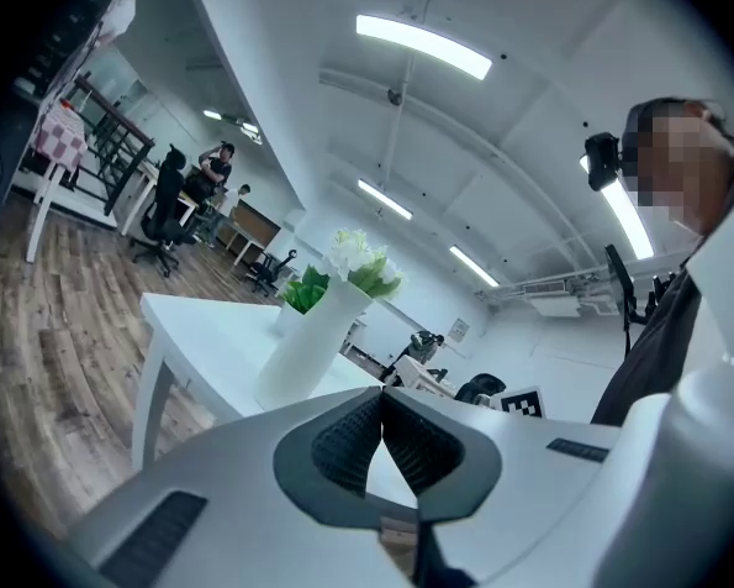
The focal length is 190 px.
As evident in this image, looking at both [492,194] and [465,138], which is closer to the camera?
[465,138]

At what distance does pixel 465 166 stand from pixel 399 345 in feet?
12.010

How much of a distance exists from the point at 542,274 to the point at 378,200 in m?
3.839

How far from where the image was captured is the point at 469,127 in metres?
1.659

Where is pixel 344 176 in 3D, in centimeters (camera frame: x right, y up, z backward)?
(-56.6, 283.4, -404.6)

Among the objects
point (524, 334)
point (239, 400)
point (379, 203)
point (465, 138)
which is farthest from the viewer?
point (379, 203)

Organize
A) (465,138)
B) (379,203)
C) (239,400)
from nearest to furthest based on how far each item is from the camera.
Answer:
1. (239,400)
2. (465,138)
3. (379,203)

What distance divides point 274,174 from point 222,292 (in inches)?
152.20

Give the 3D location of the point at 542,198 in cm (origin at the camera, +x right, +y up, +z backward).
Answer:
(229.1, 128.0, -169.9)

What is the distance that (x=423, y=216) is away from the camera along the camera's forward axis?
11.575ft

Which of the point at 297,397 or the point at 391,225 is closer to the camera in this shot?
the point at 297,397

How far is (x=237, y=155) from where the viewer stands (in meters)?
4.277

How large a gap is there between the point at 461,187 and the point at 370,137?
1.849 meters

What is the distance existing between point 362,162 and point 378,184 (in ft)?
2.077

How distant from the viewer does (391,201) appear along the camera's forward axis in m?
3.113

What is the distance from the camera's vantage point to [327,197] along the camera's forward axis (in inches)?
174.68

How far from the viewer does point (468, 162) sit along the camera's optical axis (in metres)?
2.100

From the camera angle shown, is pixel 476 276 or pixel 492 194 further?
pixel 476 276

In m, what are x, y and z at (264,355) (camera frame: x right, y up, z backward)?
(-0.243, -0.144, -0.404)

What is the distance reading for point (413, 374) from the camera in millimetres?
1987

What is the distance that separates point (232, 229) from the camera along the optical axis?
14.221 ft

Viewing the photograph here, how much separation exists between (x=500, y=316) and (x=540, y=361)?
67.96 inches

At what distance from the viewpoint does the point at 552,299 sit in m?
2.214
